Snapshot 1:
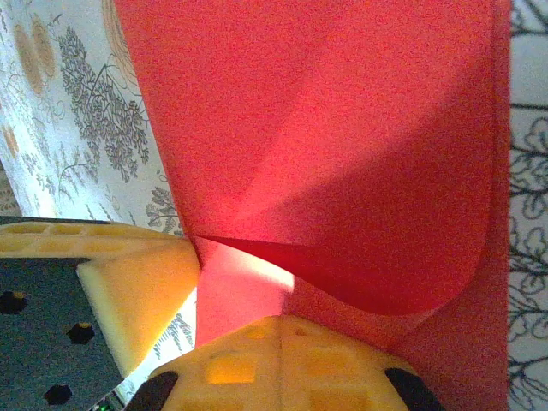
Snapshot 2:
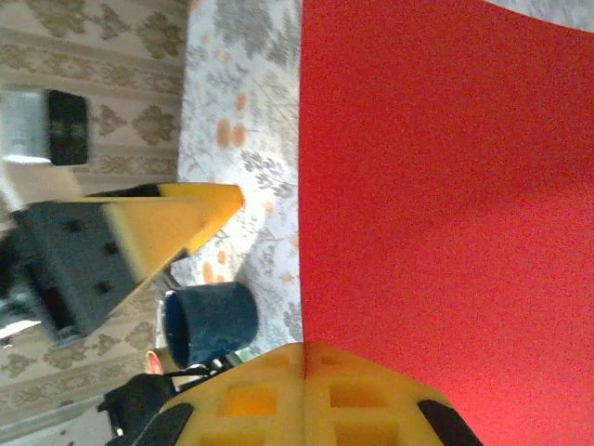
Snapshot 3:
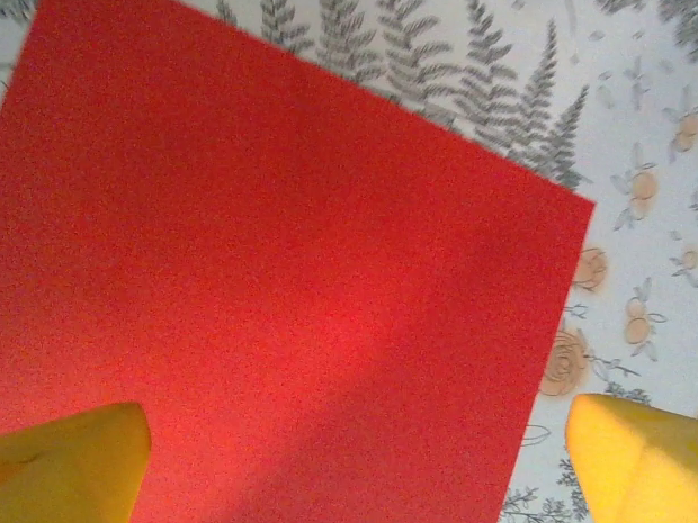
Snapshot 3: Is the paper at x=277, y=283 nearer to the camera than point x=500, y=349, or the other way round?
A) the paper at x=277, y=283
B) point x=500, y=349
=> A
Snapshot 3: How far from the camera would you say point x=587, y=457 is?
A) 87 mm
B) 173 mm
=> A
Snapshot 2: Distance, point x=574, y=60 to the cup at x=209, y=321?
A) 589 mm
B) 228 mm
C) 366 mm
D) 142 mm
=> C
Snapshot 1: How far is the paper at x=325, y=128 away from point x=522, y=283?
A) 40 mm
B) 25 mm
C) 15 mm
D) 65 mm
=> A
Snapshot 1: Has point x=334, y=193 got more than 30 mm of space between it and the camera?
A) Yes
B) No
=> A
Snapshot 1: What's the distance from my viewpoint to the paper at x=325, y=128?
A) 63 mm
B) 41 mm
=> A
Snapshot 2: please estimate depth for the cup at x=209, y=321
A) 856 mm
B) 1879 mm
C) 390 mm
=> C
